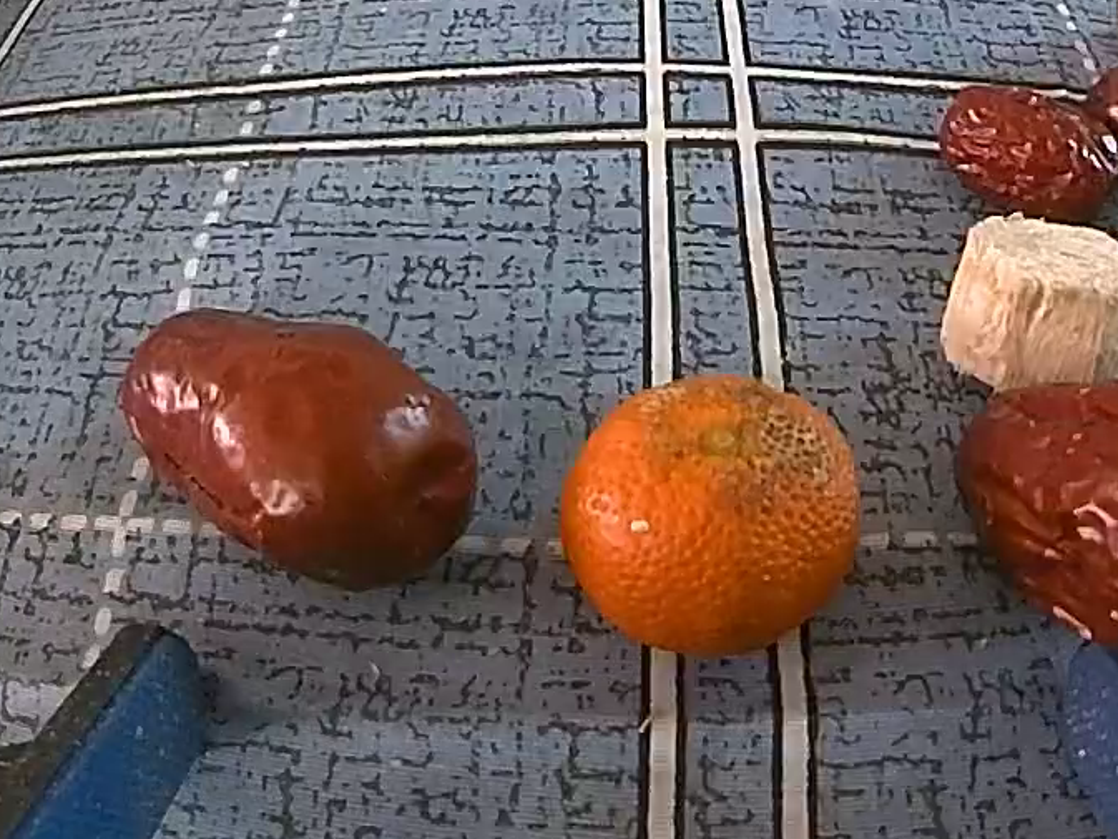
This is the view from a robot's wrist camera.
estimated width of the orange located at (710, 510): 3.0 centimetres
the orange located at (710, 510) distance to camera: 9.8 centimetres
